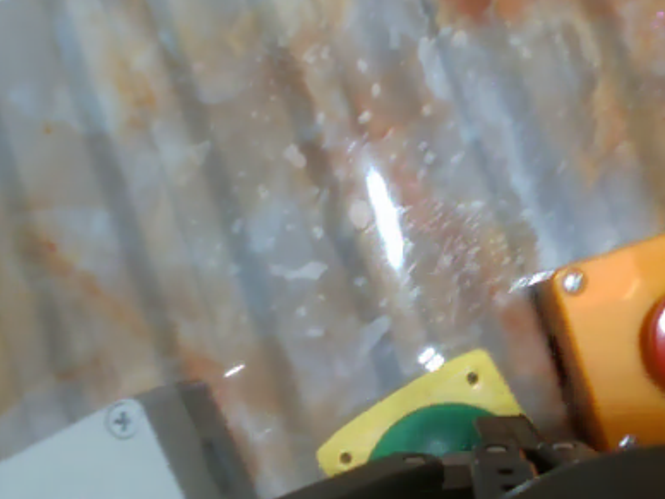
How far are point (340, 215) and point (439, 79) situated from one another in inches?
2.93

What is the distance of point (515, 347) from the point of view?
0.331 m

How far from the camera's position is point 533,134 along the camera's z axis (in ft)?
1.103

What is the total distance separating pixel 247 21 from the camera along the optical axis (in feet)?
1.161

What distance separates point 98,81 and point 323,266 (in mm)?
133

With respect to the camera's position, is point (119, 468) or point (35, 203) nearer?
point (119, 468)

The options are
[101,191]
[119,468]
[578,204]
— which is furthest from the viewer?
[101,191]

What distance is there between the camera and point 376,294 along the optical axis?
339mm

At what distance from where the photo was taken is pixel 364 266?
34.1 centimetres

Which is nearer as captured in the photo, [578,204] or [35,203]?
[578,204]

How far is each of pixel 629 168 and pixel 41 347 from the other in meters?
0.271

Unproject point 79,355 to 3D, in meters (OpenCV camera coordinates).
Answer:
(-0.112, 0.047, 0.351)

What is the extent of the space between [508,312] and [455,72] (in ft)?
0.356

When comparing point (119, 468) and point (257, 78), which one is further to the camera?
point (257, 78)

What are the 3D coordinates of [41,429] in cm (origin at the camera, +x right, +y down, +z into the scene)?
(-12.8, 7.9, 35.0)

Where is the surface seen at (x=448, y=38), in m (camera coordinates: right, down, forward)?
(0.051, -0.094, 0.343)

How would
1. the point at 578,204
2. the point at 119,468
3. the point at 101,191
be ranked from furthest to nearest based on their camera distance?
the point at 101,191 → the point at 578,204 → the point at 119,468

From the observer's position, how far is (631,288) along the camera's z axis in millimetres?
265

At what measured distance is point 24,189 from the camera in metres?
0.361

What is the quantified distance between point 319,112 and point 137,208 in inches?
3.64

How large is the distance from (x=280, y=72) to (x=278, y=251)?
80 millimetres

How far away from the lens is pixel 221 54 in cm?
35.4

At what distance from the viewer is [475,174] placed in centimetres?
33.8
